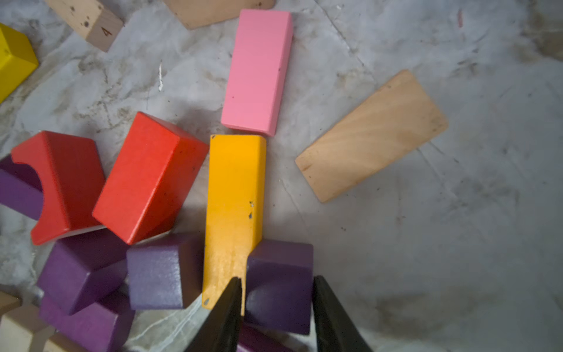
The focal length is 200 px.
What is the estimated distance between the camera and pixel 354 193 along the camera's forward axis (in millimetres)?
110

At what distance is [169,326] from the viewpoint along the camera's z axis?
0.13m

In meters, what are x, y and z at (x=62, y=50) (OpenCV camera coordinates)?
(-0.163, -0.088, 0.150)

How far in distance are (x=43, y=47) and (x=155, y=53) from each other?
100 millimetres

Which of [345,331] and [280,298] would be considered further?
[280,298]

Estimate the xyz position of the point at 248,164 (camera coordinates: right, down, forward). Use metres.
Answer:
(-0.015, -0.005, 0.105)

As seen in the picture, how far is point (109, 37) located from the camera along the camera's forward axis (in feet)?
0.45

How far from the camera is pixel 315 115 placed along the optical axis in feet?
0.38

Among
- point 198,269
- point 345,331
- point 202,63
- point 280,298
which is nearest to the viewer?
point 345,331

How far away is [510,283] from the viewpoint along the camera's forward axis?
96 millimetres

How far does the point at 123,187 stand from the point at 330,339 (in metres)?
0.11

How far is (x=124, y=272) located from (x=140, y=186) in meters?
0.07

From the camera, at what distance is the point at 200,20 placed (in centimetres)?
12.2

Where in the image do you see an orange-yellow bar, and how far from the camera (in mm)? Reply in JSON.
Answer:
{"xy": [234, 194], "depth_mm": 106}

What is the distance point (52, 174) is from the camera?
112 millimetres

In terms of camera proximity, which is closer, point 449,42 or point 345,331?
point 345,331

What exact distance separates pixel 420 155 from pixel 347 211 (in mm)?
47

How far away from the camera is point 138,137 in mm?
102

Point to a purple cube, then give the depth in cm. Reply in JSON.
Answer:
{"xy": [278, 301], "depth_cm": 8.7}
